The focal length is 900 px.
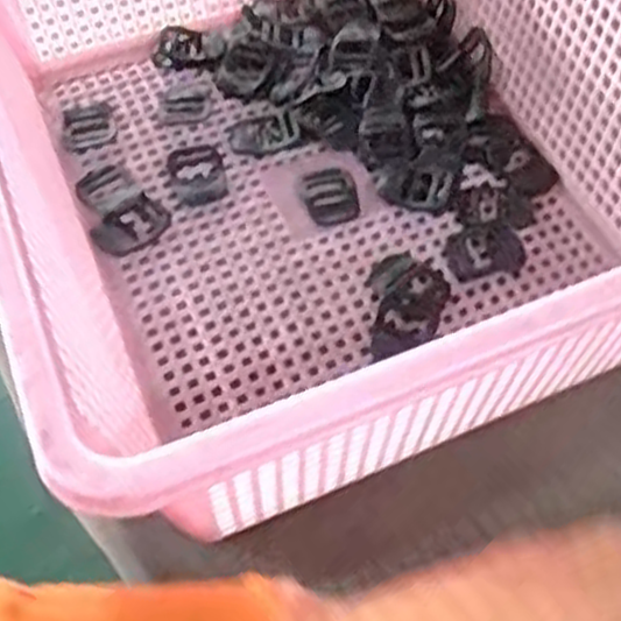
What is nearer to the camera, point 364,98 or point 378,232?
point 378,232

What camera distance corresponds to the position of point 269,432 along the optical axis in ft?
0.857

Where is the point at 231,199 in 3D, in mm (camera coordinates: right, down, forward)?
(-42, -60, 487)

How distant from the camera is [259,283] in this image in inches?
17.94

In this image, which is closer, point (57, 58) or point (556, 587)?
point (556, 587)

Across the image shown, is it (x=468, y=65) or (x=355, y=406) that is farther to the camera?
(x=468, y=65)

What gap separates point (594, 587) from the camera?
0.279m

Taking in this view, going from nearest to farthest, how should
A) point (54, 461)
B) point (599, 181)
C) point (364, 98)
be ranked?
point (54, 461), point (599, 181), point (364, 98)

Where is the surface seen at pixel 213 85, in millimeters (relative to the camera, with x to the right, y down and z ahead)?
(-58, -136, 544)

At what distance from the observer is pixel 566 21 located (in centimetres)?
45.2

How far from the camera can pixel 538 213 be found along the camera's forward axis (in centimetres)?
47.2

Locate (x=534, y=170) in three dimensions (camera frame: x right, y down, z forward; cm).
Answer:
(12.4, -7.8, 48.9)

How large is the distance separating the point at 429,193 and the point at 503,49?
0.107 m

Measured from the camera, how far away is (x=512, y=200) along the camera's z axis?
0.476 m

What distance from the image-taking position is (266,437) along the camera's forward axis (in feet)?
0.857

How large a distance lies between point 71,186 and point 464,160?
0.716 ft

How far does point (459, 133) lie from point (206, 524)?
27.2 cm

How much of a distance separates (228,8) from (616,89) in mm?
267

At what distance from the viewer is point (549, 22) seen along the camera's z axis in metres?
0.467

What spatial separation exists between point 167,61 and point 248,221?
146 mm

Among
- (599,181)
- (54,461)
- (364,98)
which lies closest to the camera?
(54,461)

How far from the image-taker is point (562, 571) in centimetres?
28.1

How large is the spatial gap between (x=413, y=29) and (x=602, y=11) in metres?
0.148
